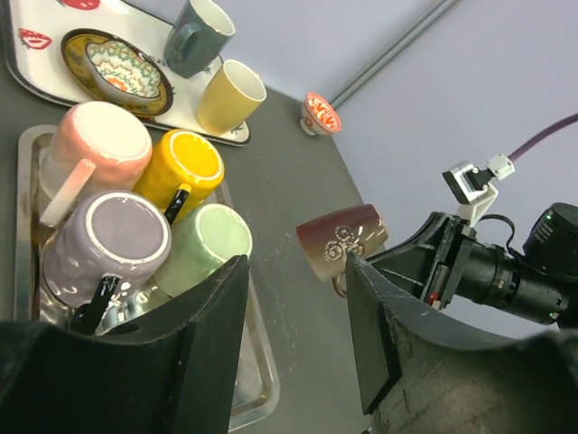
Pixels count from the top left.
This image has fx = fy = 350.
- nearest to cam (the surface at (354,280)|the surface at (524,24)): The surface at (354,280)
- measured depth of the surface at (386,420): 3 inches
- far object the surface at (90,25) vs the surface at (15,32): The surface at (90,25)
